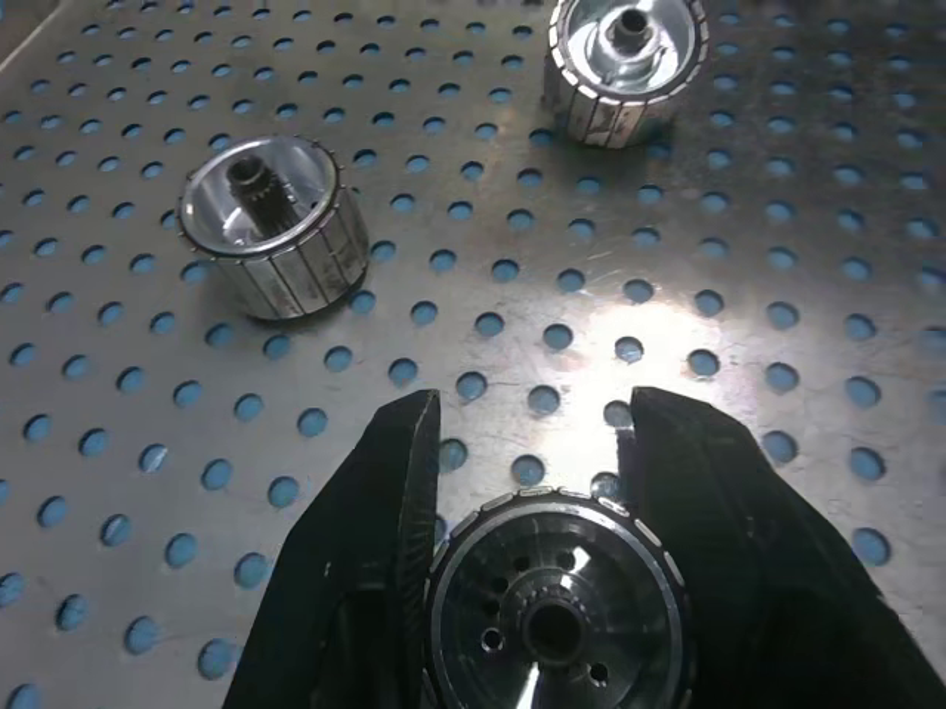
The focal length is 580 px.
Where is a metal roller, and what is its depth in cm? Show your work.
Position in the image: (268, 210)
Endpoints: (230, 148), (324, 305)
Size in the image = sqrt((324 - 230)^2 + (305 - 148)^2) = 183 px
True size ≈ 3.9 cm
Depth = focal length * true size / size in the image = 580 * 3.9 / 183 = 12.4 cm
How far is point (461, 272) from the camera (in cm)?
13.6
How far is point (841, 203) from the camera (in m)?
0.14
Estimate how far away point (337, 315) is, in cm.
13.3
